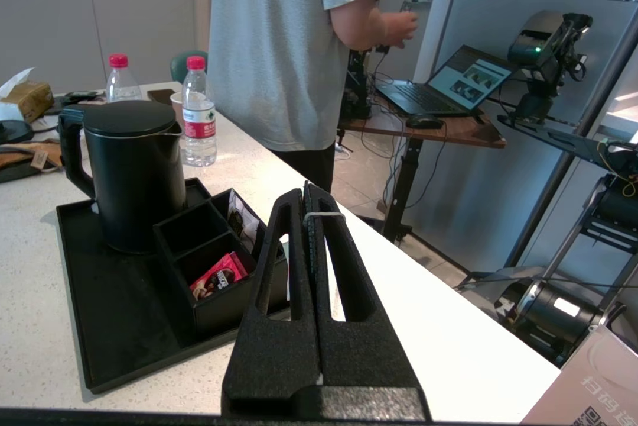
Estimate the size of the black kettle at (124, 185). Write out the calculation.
Actual span ≈ 21.4 cm
Edges: (118, 102), (130, 252)
Span in the image = √((130 - 118)² + (252 - 102)²) = 150 px
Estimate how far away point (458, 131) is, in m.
1.176
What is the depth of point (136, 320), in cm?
46.4
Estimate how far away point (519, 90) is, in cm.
124.0
